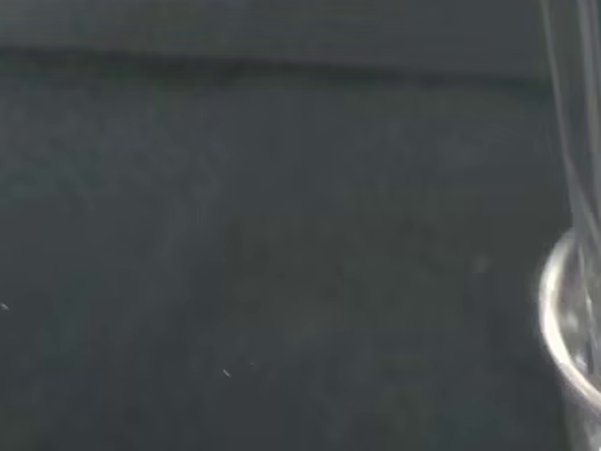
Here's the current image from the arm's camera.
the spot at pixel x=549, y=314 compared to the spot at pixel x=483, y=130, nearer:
the spot at pixel x=549, y=314
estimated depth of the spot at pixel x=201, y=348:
0.402 metres
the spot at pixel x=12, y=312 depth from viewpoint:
0.434 metres
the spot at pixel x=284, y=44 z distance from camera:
0.488 metres
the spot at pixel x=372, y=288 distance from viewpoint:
0.400 metres
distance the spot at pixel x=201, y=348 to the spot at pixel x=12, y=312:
0.080 metres
